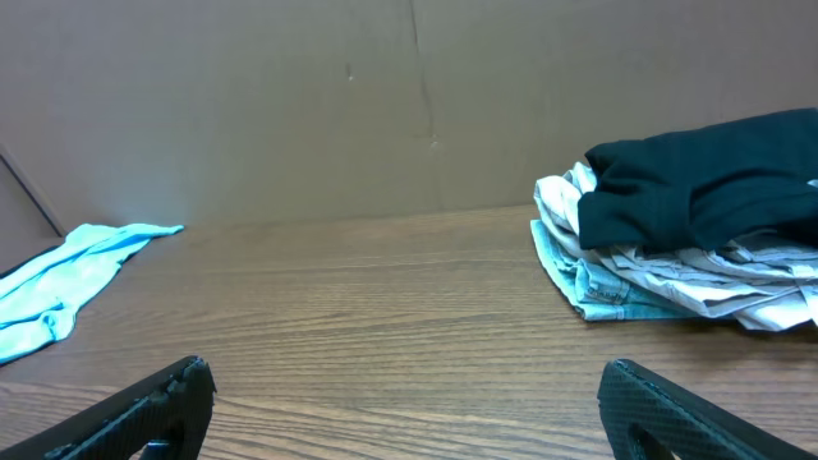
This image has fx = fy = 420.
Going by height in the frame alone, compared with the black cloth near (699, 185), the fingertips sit lower.
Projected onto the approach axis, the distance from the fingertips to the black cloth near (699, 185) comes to 219 mm.
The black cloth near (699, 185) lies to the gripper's right.
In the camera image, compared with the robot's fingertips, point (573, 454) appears lower.
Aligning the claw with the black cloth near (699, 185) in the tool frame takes 216 mm to the right and 27 mm down.
